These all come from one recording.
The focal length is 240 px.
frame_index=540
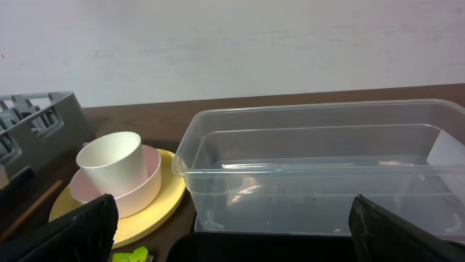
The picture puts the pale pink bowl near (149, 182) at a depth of 12.0 inches.
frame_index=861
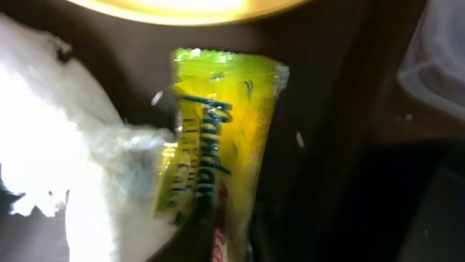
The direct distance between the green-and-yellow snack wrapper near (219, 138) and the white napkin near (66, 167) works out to 2.0 inches.
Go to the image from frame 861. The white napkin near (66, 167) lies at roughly 3.0 inches from the camera.
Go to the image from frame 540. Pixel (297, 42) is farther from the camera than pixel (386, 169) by 12.9 inches.
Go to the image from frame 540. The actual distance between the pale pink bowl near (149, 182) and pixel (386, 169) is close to 10.3 inches.
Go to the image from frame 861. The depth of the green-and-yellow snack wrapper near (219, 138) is 3.3 inches.
